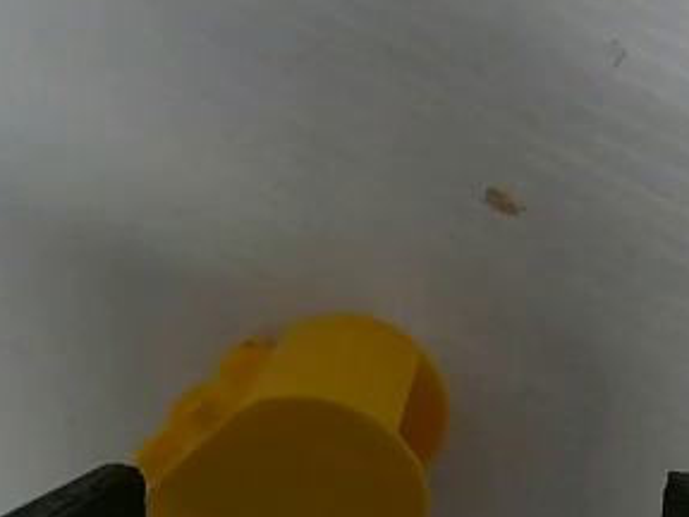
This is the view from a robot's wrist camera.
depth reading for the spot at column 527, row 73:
153 mm
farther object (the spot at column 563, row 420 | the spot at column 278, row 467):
the spot at column 563, row 420
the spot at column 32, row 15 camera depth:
168 mm
